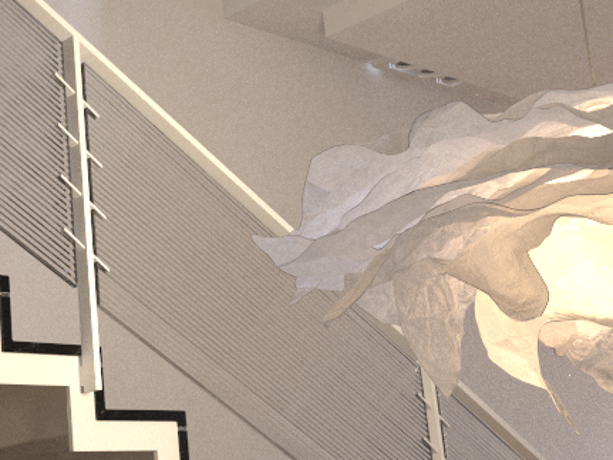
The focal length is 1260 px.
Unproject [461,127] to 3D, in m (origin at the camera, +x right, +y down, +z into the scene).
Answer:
(0.21, -0.14, 1.78)

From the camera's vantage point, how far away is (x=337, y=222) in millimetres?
2331

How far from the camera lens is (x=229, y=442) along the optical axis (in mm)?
4926

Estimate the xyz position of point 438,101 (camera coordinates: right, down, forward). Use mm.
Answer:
(679, -666, 6647)

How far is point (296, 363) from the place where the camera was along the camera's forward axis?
3884 mm

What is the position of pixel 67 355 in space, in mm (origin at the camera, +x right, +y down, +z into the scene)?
(-629, 331, 3279)

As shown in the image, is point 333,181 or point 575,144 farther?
point 333,181

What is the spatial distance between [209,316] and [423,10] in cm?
222

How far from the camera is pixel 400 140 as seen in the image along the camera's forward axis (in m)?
1.76

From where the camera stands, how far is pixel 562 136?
1.98m

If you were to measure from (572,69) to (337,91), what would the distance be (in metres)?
1.18

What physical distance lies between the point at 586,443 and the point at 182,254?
3924 millimetres

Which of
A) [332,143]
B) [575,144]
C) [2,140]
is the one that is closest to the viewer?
[575,144]

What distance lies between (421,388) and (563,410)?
7.79 feet

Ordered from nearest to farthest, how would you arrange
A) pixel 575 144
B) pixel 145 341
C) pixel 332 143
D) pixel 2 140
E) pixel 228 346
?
pixel 575 144 → pixel 2 140 → pixel 145 341 → pixel 228 346 → pixel 332 143

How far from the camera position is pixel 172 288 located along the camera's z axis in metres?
3.56

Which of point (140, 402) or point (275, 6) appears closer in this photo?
point (140, 402)

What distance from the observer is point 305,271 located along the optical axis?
2.19m

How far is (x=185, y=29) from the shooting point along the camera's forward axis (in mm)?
5299

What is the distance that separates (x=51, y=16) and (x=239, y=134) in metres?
2.02

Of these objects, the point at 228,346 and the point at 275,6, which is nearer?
the point at 228,346

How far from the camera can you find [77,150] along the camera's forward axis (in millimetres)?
3409

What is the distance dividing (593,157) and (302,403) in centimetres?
228
